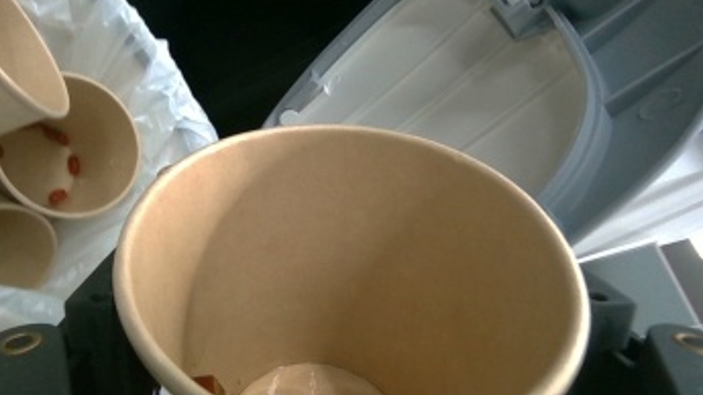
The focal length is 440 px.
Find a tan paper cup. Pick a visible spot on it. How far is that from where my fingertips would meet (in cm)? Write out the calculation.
Where the fingertips would meet: at (323, 245), depth ≈ 11.2 cm
Tan paper cup: at (347, 275), depth ≈ 13.3 cm
Ahead = object depth - fingertip depth = 13.3 - 11.2 = 2.1 cm
Right of the fingertips ≈ 0.9 cm
Down from the fingertips ≈ 1.0 cm
Distance = √(ahead² + right² + down²) = √(2.1² + 0.9² + 1.0²) = 2.5 cm
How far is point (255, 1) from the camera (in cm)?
155.6
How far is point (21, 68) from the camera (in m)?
0.205
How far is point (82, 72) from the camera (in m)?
0.255
